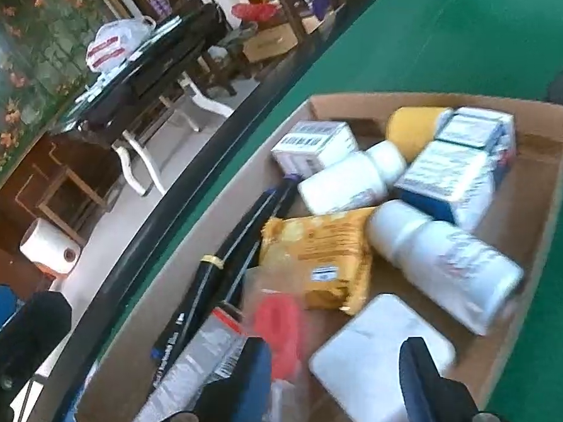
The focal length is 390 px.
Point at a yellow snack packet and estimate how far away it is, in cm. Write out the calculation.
Location: (321, 249)
Endpoints: (311, 309), (319, 216)
Span in the image = √((319 - 311)² + (309 - 216)²) = 93 px
Actual span ≈ 4.8 cm
Depth = focal length · actual span / span in the image = 390 · 4.8 / 93 = 20.1 cm
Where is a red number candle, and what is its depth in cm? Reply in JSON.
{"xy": [280, 330], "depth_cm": 16.9}
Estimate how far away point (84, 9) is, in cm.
206.4
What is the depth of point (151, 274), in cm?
28.7
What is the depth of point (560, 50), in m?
0.268
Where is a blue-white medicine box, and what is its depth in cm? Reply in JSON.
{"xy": [453, 173], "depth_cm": 18.1}
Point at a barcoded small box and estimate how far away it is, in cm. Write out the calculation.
Location: (315, 142)
Endpoints: (278, 163), (348, 126)
Span in the image = √((348 - 278)² + (163 - 126)²) = 79 px
Actual span ≈ 5.3 cm
Depth = focal length · actual span / span in the image = 390 · 5.3 / 79 = 26.2 cm
